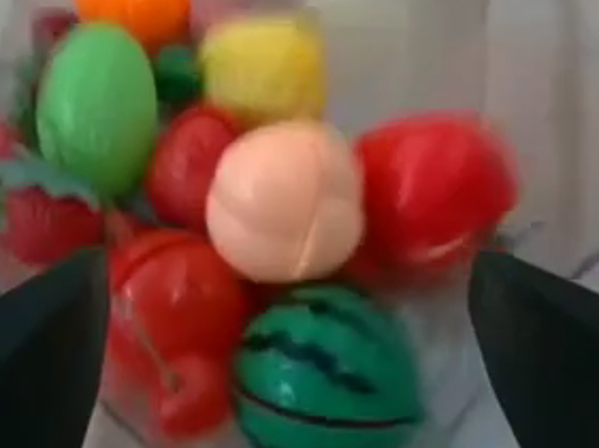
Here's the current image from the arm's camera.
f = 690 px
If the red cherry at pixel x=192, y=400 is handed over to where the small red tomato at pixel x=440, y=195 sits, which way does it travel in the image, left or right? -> right
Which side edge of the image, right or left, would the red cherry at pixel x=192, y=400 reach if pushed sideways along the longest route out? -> right
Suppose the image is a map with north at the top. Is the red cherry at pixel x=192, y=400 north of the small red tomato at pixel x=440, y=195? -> no
